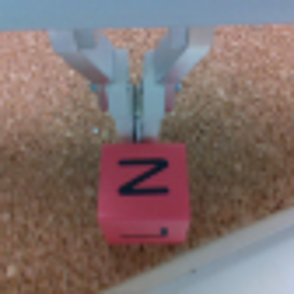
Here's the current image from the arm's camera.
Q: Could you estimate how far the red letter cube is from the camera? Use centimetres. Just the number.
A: 13.8
